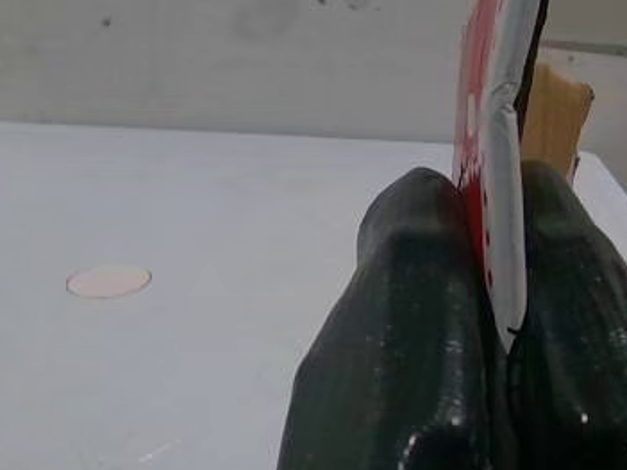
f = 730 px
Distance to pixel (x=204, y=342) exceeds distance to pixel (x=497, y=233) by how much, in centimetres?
32.8
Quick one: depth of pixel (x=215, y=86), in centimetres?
83.3
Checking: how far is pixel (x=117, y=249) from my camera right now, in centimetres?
50.6
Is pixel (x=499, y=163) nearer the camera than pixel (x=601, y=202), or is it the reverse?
pixel (x=499, y=163)
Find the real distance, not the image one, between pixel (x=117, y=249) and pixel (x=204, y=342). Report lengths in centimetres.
14.3
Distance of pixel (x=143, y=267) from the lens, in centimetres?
47.9
